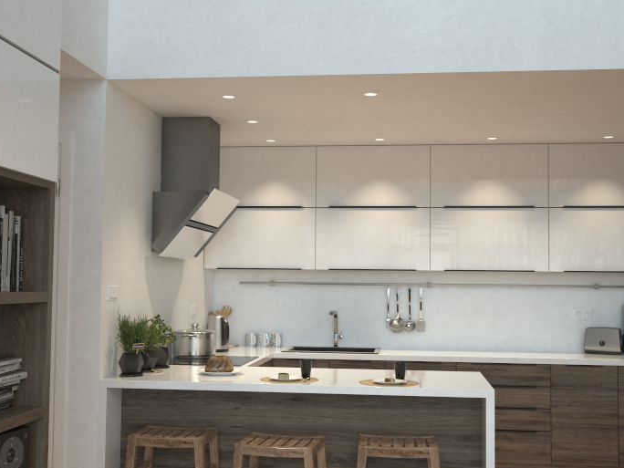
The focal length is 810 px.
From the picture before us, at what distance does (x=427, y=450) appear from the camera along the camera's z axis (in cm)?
373

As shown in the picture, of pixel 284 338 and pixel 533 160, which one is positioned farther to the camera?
pixel 284 338

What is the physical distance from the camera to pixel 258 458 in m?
4.06

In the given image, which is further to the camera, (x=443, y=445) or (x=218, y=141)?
(x=218, y=141)

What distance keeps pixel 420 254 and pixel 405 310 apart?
55 cm

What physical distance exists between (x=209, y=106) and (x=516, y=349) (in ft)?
10.1

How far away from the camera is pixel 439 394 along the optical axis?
3.92 metres

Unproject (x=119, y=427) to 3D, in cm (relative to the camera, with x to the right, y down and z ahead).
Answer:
(-103, 103, 429)

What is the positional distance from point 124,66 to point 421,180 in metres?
2.63

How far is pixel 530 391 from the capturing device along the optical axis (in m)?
5.62

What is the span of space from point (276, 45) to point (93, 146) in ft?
3.56

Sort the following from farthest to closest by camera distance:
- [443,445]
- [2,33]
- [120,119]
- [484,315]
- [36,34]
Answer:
[484,315], [120,119], [443,445], [36,34], [2,33]

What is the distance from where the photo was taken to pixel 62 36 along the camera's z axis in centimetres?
368

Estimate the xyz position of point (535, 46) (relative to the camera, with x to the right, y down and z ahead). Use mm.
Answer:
(1090, -918, 3963)

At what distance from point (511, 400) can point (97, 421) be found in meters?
2.92

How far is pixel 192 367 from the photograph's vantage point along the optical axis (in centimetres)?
477

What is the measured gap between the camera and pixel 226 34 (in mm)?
4154

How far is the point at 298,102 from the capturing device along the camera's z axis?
4.71 metres

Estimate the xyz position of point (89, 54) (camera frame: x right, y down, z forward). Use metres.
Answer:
(-1.10, -0.89, 4.00)

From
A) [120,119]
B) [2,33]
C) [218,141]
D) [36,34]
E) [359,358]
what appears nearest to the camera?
[2,33]

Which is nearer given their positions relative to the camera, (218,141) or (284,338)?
(218,141)

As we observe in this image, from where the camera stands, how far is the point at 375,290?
6.37m

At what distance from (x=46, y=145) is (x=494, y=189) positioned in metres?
3.95
